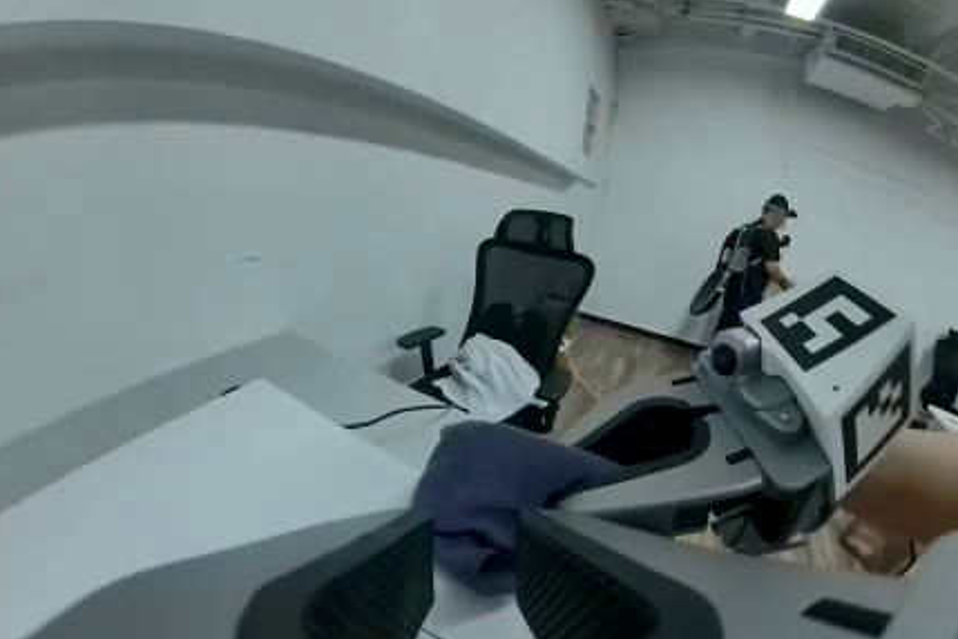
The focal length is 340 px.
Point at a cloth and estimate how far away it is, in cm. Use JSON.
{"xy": [492, 383], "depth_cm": 126.9}
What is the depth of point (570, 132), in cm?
208.2
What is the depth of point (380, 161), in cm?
104.9
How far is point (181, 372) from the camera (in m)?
0.68
